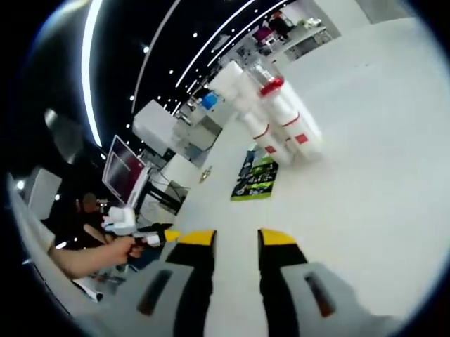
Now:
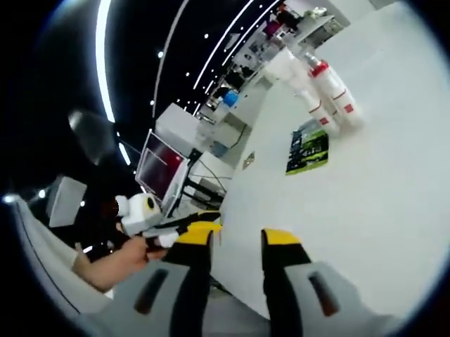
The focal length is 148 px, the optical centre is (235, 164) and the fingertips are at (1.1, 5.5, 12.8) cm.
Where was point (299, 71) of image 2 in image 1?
[246, 90]
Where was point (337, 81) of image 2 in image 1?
[289, 105]
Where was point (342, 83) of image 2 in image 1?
[298, 107]
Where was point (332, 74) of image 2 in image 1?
[283, 96]
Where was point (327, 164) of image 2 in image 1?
[270, 197]
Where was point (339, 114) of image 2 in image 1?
[292, 141]
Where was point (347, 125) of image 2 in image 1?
[300, 156]
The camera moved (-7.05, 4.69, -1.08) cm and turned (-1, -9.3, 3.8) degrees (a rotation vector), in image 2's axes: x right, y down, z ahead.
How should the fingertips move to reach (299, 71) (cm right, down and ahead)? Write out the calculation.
Same point in image 1: (246, 90)
Lens distortion: too large to triangulate
Depth: about 19.9 cm
Right of the camera: about 11.1 cm
Down from the camera: about -16.0 cm
Offset = (right, down, depth) - fingertips = (11.1, -16.0, 19.9) - (1.1, 5.5, 12.8) = (10.0, -21.5, 7.1) cm
Between the fingers? no
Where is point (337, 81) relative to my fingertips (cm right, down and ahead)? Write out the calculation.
Same point in image 1: (289, 105)
Lens distortion: too large to triangulate
Depth: about 16.1 cm
Right of the camera: about 15.8 cm
Down from the camera: about -13.0 cm
Offset = (right, down, depth) - fingertips = (15.8, -13.0, 16.1) - (1.1, 5.5, 12.8) = (14.7, -18.5, 3.3) cm
Between the fingers? no
